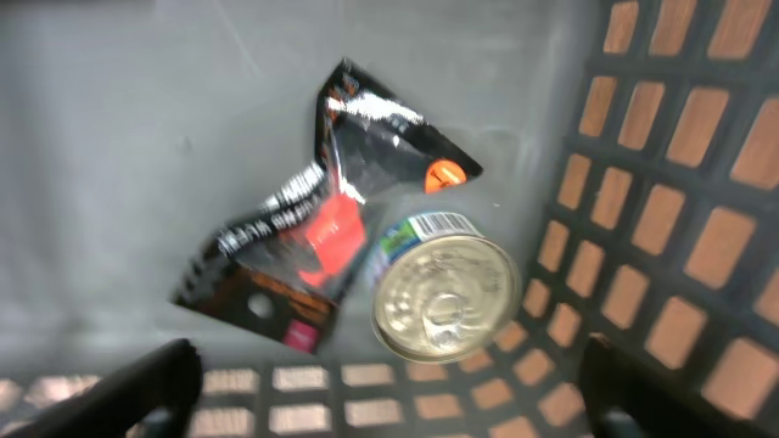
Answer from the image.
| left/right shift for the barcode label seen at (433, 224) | 0.022m to the right. |
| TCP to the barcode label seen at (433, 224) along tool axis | 0.101m. |
